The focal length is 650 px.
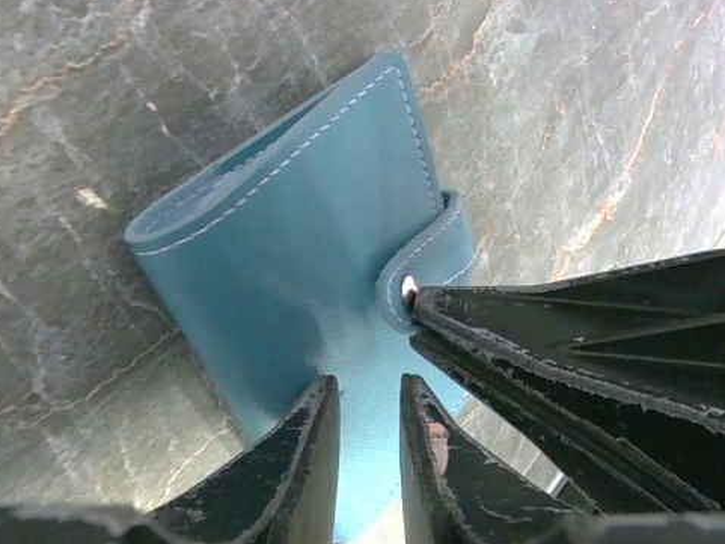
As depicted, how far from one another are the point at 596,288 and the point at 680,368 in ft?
0.088

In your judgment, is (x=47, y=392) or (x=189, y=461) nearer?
(x=47, y=392)

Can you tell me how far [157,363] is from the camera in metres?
0.133

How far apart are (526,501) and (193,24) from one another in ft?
0.336

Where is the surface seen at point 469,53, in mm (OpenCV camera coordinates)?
(31, -63, 193)

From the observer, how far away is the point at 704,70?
1.173 ft

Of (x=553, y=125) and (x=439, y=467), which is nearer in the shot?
(x=439, y=467)

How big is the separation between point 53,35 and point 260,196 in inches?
1.67

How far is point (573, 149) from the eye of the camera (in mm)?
256

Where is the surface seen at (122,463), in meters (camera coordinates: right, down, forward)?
(-0.049, 0.039, 0.132)

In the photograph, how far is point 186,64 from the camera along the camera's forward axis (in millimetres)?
126

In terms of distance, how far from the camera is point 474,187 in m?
0.209

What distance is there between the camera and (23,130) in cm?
10.6

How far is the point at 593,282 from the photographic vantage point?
148 millimetres

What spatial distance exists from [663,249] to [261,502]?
0.349 meters

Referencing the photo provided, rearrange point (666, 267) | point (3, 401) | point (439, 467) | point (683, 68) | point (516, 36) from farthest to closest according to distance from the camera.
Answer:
point (683, 68)
point (516, 36)
point (666, 267)
point (3, 401)
point (439, 467)

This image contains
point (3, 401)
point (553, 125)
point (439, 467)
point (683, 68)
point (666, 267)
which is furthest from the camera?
point (683, 68)

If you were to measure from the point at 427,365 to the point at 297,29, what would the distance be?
0.086 m

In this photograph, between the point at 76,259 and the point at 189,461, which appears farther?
the point at 189,461

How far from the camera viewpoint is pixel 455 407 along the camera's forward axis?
189 millimetres

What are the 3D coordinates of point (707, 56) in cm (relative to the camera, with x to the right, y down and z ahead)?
(18.9, -11.8, 35.9)

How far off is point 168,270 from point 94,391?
1.15 inches

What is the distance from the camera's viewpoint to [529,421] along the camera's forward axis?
130mm
